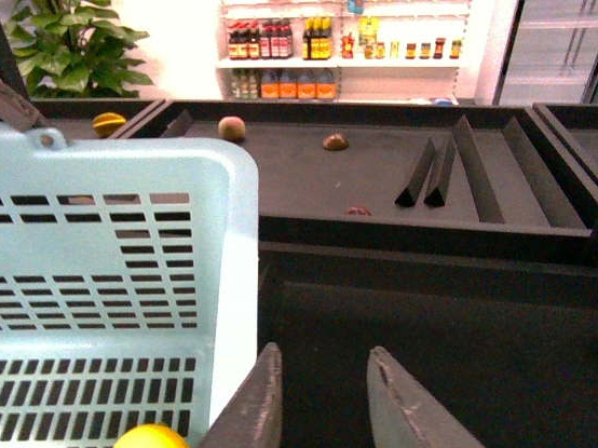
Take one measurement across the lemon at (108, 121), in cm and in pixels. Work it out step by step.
True span ~ 9.2 cm
Edges: (96, 131), (117, 114)
Span in the image = sqrt((117 - 96)**2 + (131 - 114)**2) = 27 px
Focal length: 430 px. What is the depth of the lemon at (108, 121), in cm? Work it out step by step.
Distance from the camera = focal length * true span / span in the image = 430 * 9.2 / 27 = 146.5 cm
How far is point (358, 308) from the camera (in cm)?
72.8
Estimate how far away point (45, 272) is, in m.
0.321
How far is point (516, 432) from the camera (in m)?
0.540
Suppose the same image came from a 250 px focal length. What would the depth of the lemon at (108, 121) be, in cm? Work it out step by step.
Distance from the camera = focal length * true span / span in the image = 250 * 9.2 / 27 = 85.2 cm
